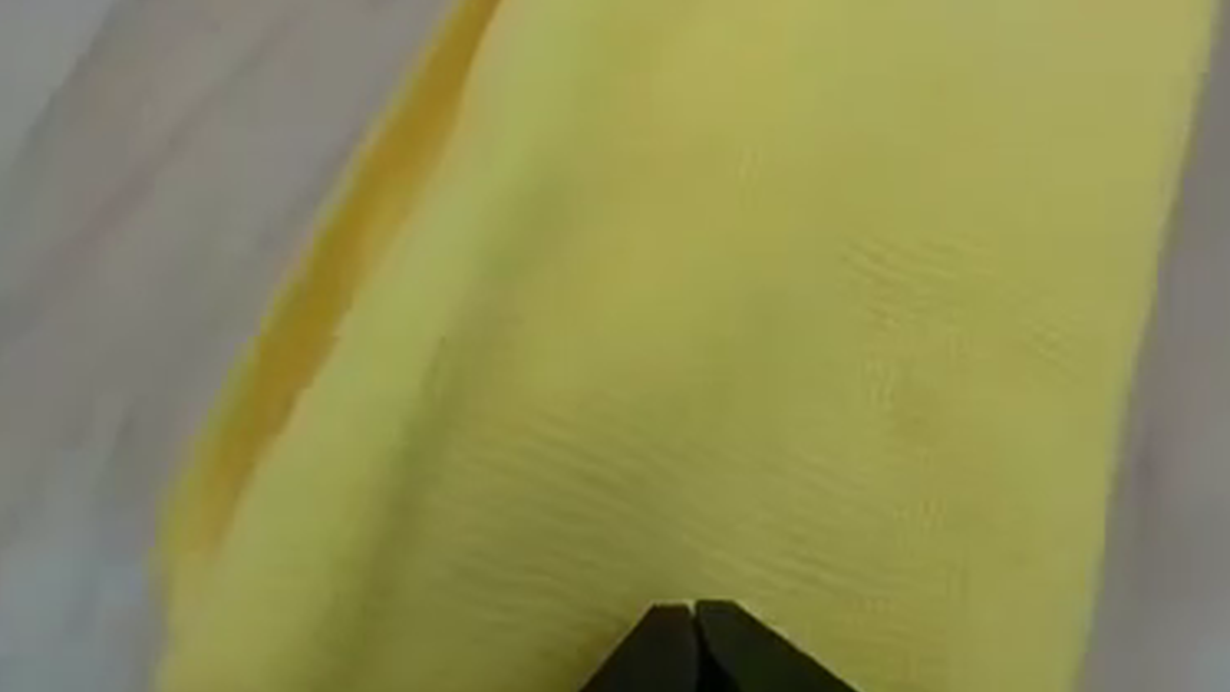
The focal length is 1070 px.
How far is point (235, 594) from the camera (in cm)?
10.2
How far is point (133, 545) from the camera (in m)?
0.12
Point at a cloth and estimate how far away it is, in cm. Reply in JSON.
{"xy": [697, 341], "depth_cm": 11.8}
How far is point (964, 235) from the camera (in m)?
0.14
